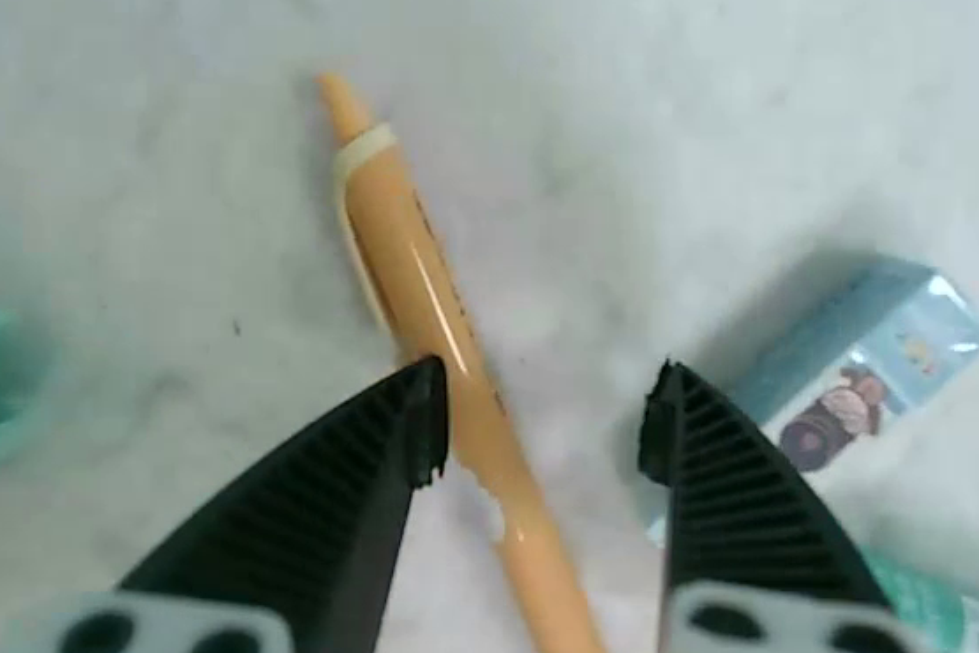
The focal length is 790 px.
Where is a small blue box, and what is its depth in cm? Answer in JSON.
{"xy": [881, 348], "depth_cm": 11.9}
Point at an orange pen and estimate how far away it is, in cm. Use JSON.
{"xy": [401, 269], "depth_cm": 13.1}
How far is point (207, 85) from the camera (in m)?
0.138
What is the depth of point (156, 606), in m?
0.074
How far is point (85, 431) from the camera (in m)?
0.143
